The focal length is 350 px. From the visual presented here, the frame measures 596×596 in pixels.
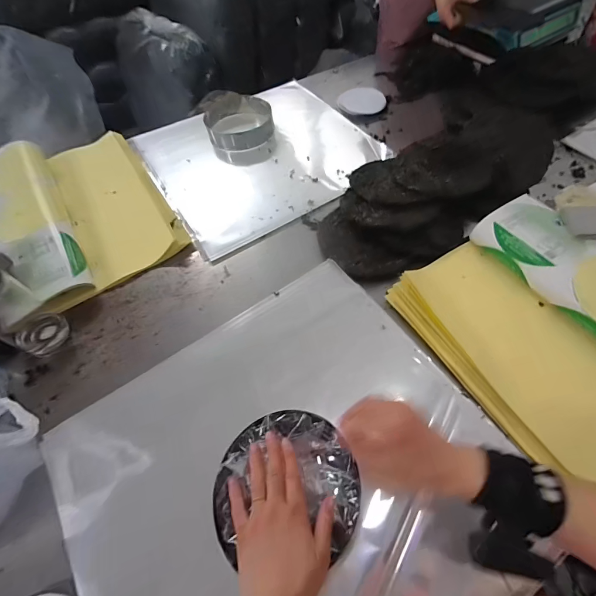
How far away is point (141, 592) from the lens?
0.48 meters

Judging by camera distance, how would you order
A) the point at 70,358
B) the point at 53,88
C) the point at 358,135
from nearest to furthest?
the point at 70,358 < the point at 358,135 < the point at 53,88

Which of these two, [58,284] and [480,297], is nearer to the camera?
[480,297]

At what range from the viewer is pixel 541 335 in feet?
1.88

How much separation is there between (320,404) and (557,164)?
789mm

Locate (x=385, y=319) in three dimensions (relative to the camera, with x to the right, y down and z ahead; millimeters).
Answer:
(155, 34, 587)

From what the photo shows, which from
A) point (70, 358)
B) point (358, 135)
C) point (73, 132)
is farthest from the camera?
point (73, 132)

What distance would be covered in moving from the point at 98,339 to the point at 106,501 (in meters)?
0.25

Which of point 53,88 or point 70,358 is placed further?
point 53,88

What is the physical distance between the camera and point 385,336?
575 mm

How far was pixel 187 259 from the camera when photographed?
2.405ft

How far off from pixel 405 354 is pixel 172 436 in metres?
0.40

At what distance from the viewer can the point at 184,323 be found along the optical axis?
657mm

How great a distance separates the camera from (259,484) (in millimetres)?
435

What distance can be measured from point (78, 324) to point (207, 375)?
0.26m

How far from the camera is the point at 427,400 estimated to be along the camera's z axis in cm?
52.8

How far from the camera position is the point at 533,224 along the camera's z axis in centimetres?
60.1

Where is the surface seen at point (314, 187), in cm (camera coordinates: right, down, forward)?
(4.4, -26.2, 79.6)

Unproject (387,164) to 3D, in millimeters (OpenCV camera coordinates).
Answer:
(206, -304, 746)

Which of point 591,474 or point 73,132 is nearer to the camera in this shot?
point 591,474

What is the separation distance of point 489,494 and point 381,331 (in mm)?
273

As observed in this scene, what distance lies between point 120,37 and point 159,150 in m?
1.81

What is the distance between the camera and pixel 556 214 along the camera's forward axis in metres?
0.61
